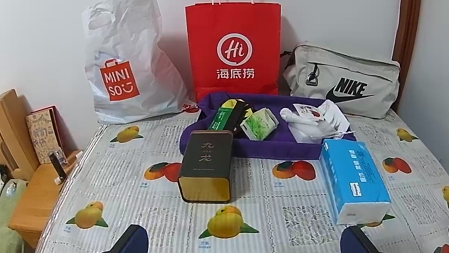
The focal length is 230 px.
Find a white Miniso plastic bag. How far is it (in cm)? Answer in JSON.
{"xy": [135, 82], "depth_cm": 46.9}
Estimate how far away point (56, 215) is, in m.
0.330
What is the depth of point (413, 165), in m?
0.452
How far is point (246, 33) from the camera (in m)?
0.503
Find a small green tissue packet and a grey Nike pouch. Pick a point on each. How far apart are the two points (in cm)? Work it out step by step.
Small green tissue packet: at (262, 121), depth ≈ 49.0 cm
Grey Nike pouch: at (363, 87), depth ≈ 56.5 cm
Offset in the image plane ≈ 31.5 cm
Depth offset = 56.5 - 49.0 = 7.5 cm
Distance = √(offset in the image plane² + depth offset²) = √(31.5² + 7.5²) = 32.4 cm
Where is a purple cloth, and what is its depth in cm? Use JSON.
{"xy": [281, 145], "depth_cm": 44.6}
